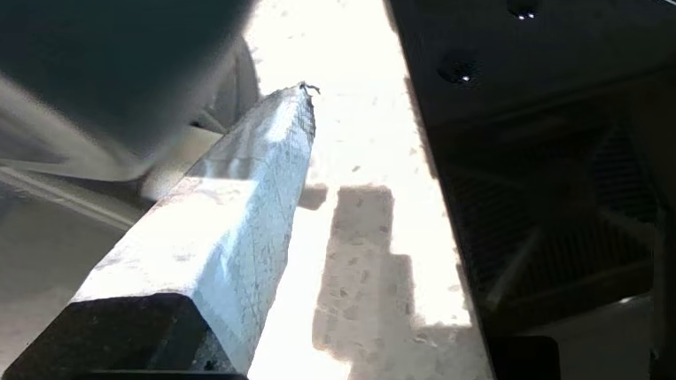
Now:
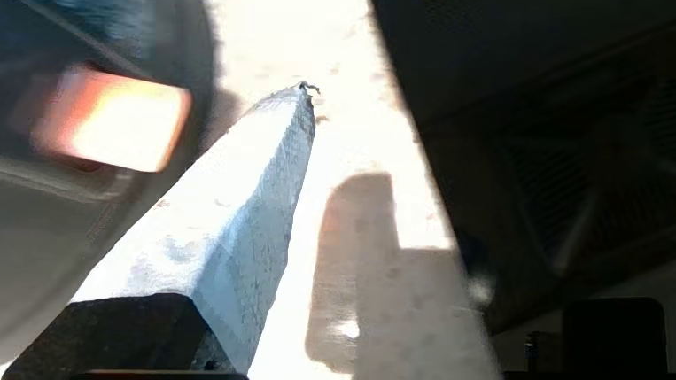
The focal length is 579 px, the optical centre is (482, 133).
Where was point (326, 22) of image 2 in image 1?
[367, 88]
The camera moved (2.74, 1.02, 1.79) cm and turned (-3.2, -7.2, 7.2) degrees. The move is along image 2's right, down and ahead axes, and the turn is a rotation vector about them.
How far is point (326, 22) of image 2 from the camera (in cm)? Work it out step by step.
Same point in image 1: (367, 88)
Lens distortion: small
Corrected for the turn = (367, 88) rotated by (3.2, 7.2, -7.2) degrees = (434, 67)
Shift in x = 434 − 326 = 108 px
Pixels from centre = 434 − 482 = -48 px
Depth = (focal length × move right − pixels from centre × move ahead) ÷ shift = (579 × 2.74 − (-48) × 1.79) ÷ 108 = (1586.46 − (-85.92)) ÷ 108 = 1672.38 ÷ 108 = 15.5 cm
